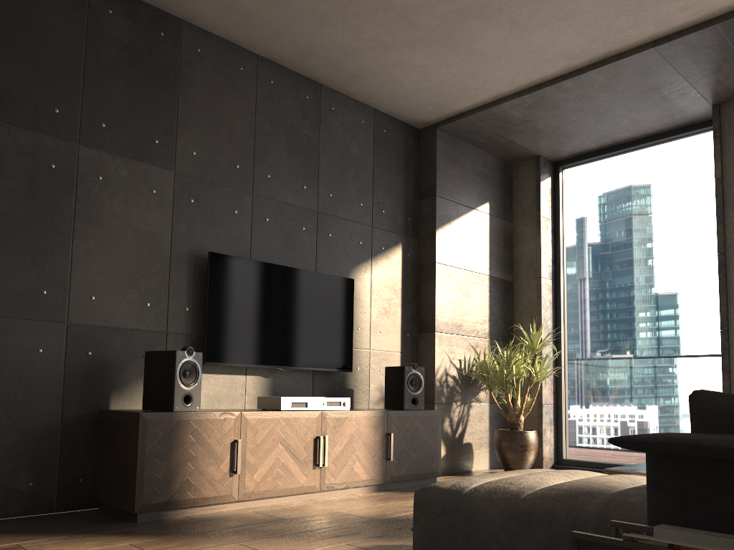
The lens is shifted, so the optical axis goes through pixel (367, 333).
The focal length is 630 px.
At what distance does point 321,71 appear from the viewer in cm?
471

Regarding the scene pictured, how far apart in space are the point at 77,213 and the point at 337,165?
2.09 m

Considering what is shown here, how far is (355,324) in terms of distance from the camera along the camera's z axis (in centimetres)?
500

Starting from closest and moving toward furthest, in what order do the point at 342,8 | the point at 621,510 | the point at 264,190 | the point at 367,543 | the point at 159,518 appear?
the point at 621,510 < the point at 367,543 < the point at 159,518 < the point at 342,8 < the point at 264,190

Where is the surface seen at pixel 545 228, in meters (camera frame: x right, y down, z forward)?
(1.72, -1.01, 6.12)

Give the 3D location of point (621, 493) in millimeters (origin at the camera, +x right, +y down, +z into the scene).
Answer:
(777, 491, 1929)

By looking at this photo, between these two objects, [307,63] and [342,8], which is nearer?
[342,8]

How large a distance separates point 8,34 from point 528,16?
3019mm

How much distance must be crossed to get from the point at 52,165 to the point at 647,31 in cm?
376

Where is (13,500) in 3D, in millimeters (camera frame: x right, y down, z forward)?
(-1812, 861, 3242)

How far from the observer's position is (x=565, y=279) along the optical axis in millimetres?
6161

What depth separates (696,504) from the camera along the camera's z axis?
155 centimetres

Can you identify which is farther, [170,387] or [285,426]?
[285,426]

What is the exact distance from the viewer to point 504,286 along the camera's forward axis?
6171 mm

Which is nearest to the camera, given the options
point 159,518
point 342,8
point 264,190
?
point 159,518

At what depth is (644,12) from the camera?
155 inches

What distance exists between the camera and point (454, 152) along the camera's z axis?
225 inches

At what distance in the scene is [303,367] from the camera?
451 cm

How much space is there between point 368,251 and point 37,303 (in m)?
2.56

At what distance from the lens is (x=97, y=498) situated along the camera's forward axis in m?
3.48

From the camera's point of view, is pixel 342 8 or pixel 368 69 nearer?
pixel 342 8

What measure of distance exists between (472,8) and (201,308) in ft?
8.31

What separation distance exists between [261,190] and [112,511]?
231 cm
